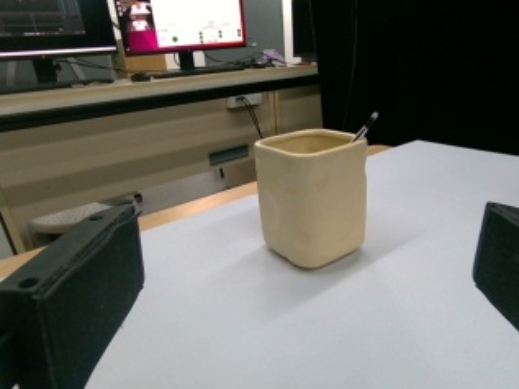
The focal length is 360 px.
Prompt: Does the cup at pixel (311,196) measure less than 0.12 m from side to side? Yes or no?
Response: Yes.

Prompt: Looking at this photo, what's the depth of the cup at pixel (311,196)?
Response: 0.286 m, roughly.

